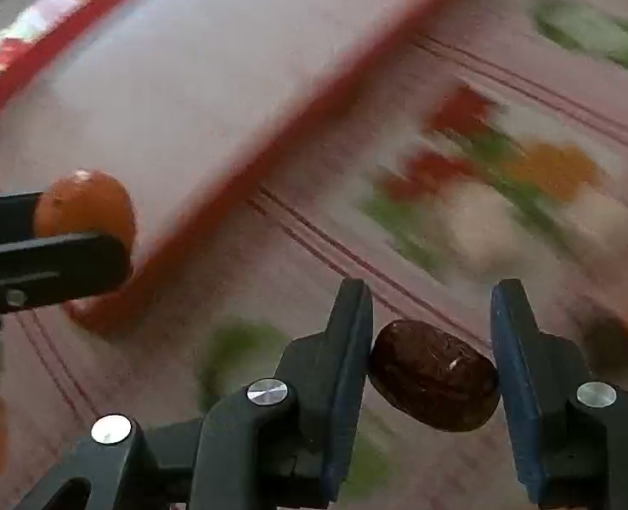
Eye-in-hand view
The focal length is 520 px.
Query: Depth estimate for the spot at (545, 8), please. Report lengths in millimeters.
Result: It's roughly 251 mm from the lens.
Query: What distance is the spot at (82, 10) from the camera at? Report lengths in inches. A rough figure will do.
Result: I'd say 12 in.
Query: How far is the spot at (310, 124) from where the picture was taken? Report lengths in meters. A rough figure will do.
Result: About 0.23 m from the camera.
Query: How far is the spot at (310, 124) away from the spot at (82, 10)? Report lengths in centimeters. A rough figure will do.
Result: Just about 20 cm.
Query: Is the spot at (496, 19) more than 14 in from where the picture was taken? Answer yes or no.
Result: no
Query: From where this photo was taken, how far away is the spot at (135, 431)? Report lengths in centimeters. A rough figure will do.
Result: 8 cm from the camera.
